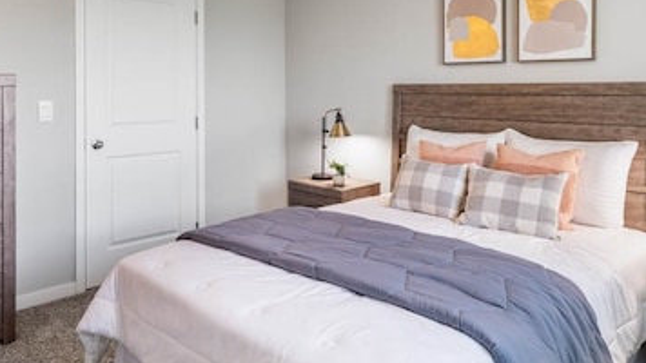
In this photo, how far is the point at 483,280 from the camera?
74.4 inches

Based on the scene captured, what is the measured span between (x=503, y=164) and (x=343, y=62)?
1.70 meters

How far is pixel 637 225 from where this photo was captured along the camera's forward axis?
2.89 meters

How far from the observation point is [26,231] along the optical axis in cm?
344

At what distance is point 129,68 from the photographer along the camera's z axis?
12.4 ft

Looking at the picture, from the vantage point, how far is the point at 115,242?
387 cm

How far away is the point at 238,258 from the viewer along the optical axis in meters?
2.29

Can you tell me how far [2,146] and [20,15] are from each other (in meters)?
0.94

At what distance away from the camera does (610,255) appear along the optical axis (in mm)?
2402

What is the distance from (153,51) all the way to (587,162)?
2.85 metres

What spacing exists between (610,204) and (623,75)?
2.25 ft

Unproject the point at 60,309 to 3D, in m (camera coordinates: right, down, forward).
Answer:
(-1.60, 0.77, 3.46)

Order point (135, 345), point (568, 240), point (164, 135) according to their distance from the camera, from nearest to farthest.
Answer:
point (135, 345), point (568, 240), point (164, 135)

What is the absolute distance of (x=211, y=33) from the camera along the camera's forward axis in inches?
166

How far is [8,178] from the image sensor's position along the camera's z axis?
9.43 ft

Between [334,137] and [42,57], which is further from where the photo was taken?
[334,137]

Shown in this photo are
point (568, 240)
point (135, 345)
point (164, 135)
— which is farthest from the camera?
point (164, 135)

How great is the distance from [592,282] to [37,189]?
3084 millimetres

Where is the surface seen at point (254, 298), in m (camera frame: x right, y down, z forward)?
(-0.22, 0.38, 1.85)

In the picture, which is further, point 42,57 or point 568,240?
point 42,57

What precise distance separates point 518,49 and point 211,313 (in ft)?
7.81

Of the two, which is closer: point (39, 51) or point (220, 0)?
point (39, 51)

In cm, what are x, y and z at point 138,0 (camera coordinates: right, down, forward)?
(-127, -125, 377)
